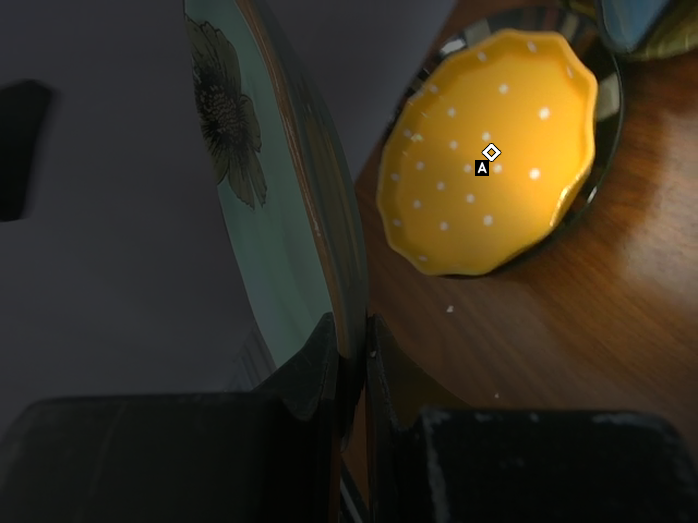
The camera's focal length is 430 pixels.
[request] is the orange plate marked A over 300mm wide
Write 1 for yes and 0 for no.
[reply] 0
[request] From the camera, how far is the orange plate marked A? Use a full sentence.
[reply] The distance between the lens and the orange plate marked A is 331mm.
